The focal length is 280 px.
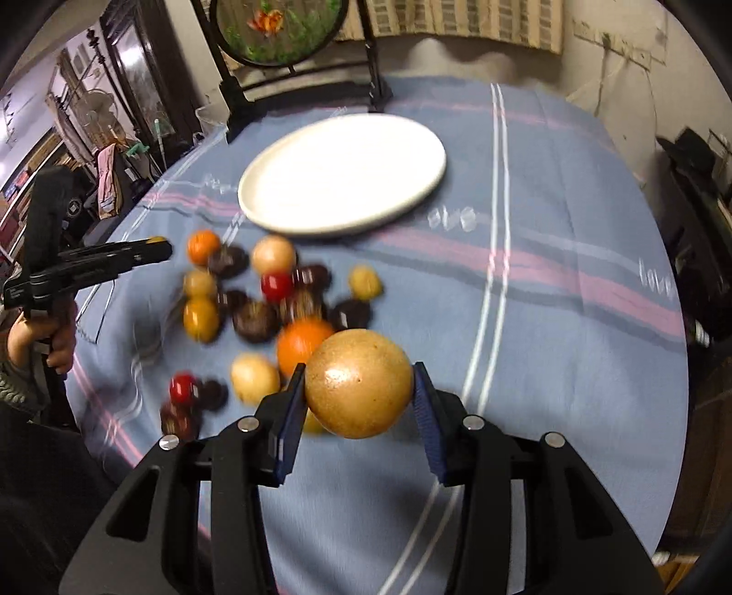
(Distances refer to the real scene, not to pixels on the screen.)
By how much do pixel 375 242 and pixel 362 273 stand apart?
2.09 inches

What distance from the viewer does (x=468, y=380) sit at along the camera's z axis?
0.597 feet

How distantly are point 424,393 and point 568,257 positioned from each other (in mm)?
213

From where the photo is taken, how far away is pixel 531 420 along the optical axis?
0.154 m

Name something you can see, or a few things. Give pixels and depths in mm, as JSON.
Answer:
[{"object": "large golden-brown fruit", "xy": [359, 383], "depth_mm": 99}, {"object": "white plate", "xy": [343, 176], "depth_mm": 332}]

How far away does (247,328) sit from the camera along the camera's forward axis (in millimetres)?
223

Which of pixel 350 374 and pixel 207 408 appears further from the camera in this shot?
pixel 207 408

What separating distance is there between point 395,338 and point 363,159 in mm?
255

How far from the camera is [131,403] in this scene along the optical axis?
0.721ft

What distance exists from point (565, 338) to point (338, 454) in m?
0.189

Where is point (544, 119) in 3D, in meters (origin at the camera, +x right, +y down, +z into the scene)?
(0.307, -0.304, 0.329)

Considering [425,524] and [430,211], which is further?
[430,211]

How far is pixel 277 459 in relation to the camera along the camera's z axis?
6.3cm

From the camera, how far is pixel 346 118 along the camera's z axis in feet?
1.225

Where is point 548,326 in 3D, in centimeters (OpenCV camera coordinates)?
(14.4, 2.1, 18.3)

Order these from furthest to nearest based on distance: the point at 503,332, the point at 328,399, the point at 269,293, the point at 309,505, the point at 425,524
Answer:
the point at 269,293 → the point at 503,332 → the point at 309,505 → the point at 425,524 → the point at 328,399

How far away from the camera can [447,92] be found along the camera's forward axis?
0.429 metres

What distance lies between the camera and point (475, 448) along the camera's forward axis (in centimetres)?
6.4
